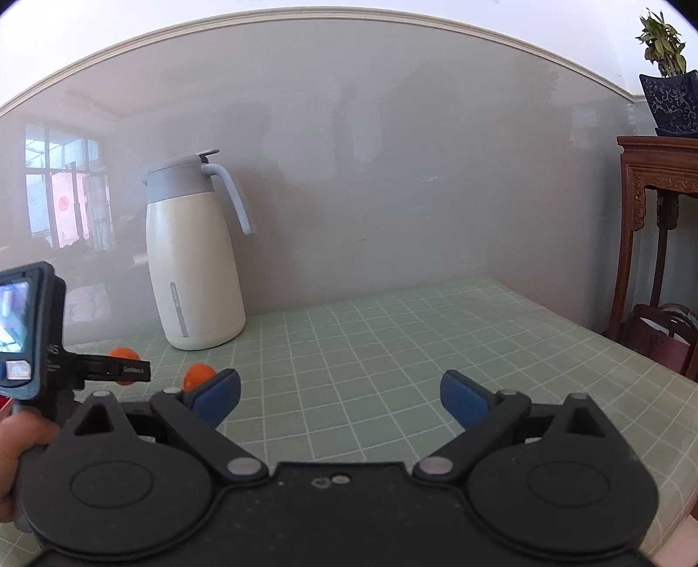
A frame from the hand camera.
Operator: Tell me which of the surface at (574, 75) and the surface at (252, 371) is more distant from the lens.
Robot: The surface at (574, 75) lies farther out.
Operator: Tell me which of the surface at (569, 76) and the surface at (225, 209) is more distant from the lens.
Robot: The surface at (569, 76) lies farther out.
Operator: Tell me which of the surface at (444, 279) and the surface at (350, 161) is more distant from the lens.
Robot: The surface at (444, 279) lies farther out.
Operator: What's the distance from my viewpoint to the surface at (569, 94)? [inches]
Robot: It's about 22 in away.
